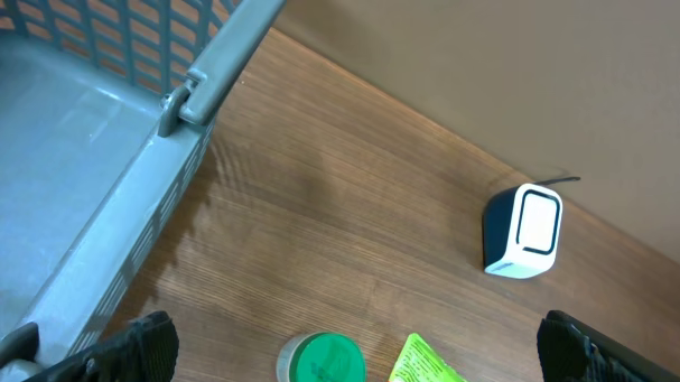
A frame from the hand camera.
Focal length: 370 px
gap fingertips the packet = 0.369 m
